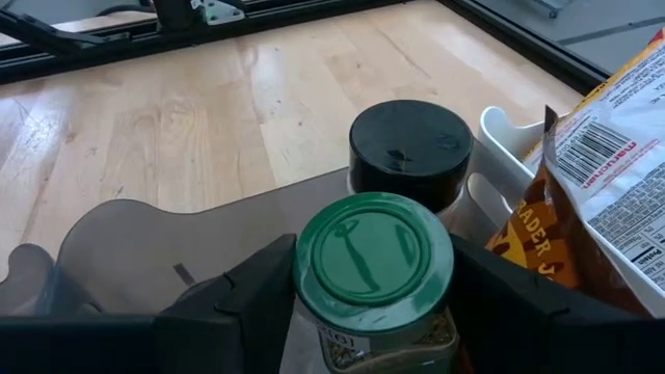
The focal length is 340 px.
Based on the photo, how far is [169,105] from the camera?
1.174 ft

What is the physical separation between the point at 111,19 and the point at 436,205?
59.9cm

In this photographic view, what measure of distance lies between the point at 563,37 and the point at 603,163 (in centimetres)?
264.2

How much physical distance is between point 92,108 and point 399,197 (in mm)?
394

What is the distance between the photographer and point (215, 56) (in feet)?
1.40

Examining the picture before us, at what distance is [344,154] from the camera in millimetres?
288

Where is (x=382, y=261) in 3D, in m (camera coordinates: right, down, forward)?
(0.013, 0.020, 0.093)

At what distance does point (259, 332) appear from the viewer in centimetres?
6.9

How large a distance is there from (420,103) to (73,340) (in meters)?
0.13

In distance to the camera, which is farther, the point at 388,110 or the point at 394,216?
the point at 388,110

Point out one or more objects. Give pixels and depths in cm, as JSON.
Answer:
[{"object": "green-lidded jar", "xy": [375, 259], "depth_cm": 9.4}, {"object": "black shaker lid", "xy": [408, 145], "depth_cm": 11.8}]

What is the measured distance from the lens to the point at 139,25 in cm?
45.6

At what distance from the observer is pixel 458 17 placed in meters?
0.46

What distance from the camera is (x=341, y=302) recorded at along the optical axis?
3.42 inches

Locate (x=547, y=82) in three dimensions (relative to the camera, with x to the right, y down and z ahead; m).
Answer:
(0.217, -0.109, 0.338)

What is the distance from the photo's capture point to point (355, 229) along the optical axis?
101 millimetres

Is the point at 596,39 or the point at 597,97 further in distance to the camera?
the point at 596,39

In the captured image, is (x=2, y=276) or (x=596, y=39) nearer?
(x=2, y=276)
